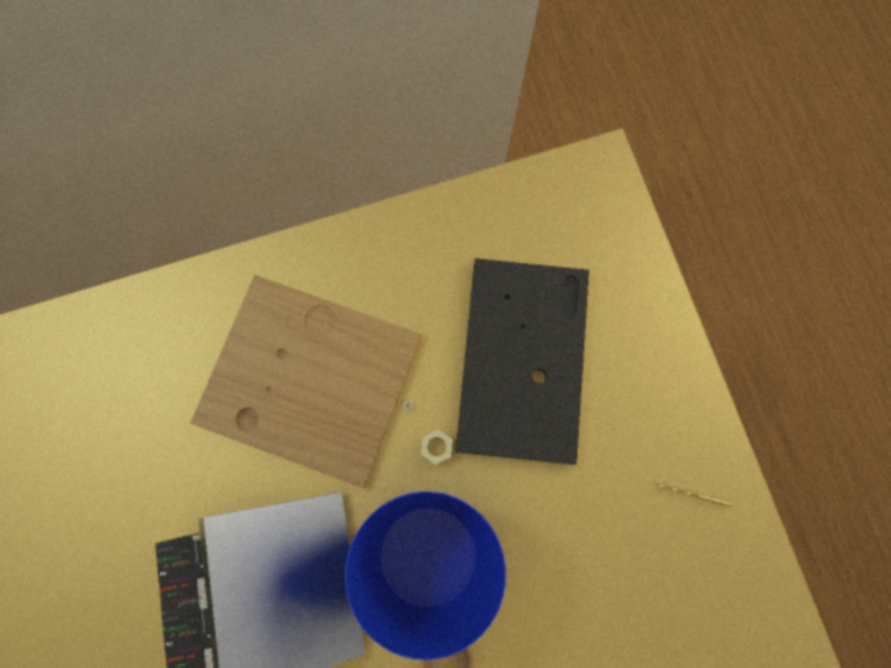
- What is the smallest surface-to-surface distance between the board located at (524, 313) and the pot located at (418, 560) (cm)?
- Roughly 5.4 centimeters.
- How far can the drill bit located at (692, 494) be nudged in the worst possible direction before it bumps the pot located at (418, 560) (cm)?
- Roughly 19.7 centimeters.
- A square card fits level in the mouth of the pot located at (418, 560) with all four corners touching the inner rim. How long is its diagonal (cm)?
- Roughly 13.9 centimeters.
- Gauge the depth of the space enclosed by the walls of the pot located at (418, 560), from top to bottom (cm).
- Roughly 12.4 centimeters.
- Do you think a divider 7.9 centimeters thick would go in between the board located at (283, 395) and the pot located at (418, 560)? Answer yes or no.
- No.
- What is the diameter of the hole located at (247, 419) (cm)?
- Roughly 2.5 centimeters.
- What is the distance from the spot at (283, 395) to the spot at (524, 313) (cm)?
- Roughly 27.9 centimeters.
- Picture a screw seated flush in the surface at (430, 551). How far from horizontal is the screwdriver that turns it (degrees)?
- Roughly 90°.
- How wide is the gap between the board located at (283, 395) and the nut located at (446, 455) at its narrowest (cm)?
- Roughly 4.0 centimeters.
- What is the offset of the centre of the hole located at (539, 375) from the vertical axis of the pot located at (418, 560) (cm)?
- Roughly 22.6 centimeters.
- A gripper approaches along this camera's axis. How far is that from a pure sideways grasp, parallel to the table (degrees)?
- Roughly 79°.
